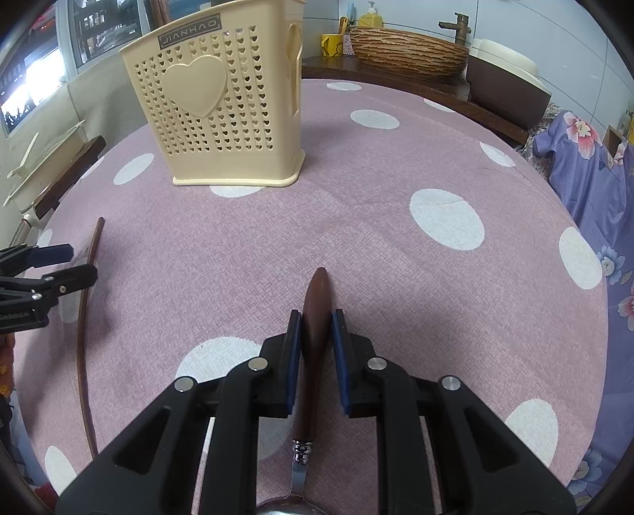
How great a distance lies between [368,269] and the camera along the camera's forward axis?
14.8cm

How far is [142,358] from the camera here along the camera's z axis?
4.41 inches

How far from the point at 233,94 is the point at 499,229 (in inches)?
9.30

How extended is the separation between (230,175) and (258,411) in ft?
0.617

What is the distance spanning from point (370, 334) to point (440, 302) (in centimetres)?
4.9

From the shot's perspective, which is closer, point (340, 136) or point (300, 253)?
point (300, 253)

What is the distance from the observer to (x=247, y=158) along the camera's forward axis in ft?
0.593

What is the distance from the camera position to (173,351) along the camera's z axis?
0.383 ft

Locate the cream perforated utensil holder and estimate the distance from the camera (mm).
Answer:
[222, 111], 145 mm

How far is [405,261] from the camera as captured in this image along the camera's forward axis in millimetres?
151

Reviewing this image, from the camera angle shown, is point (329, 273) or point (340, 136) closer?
point (329, 273)

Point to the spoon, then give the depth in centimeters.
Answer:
(314, 324), 11.3 centimeters

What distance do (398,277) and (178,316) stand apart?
0.139 meters

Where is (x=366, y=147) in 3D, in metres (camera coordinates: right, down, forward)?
(0.054, -0.116, 0.237)

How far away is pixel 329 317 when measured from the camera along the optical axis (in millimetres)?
118

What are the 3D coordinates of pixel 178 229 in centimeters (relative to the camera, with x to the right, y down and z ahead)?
(-11.1, -2.2, 17.4)

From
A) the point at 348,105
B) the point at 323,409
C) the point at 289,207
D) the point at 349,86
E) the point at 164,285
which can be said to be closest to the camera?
the point at 323,409

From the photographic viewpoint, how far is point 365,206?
0.181 meters

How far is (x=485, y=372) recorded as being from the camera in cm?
10.3
